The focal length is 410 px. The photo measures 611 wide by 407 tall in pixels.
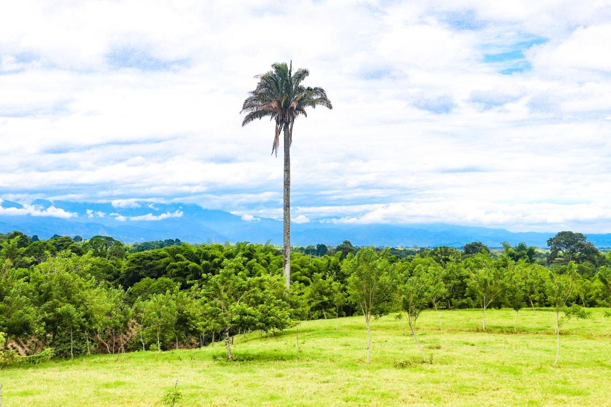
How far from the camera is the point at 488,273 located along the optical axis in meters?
57.3

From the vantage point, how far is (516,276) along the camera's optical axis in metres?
60.4

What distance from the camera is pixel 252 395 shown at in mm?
21678

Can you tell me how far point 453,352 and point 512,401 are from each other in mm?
16008

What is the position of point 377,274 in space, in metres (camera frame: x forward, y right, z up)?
(33.25, 5.71, -5.71)

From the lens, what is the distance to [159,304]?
2047 inches

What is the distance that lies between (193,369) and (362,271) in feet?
49.9

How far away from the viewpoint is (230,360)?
35552 millimetres

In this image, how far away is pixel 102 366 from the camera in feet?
114

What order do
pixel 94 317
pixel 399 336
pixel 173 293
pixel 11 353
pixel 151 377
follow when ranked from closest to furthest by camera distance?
pixel 11 353, pixel 151 377, pixel 94 317, pixel 399 336, pixel 173 293

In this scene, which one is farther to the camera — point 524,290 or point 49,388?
point 524,290

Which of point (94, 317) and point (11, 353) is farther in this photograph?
point (94, 317)

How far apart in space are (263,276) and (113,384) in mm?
16395

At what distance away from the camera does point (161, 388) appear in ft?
78.9

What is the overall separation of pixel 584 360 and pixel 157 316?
4158 cm

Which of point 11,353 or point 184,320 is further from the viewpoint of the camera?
point 184,320

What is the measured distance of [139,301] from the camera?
2270 inches

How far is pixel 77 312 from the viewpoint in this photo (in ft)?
133

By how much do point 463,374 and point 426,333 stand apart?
2543 centimetres

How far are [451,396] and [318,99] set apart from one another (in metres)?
36.7

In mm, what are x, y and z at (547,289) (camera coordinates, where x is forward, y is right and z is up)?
(33885, 19445, -6950)

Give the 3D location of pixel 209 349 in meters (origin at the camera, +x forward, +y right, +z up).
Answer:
(44.34, -10.32, -15.77)

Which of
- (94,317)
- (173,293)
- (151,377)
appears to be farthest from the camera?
(173,293)
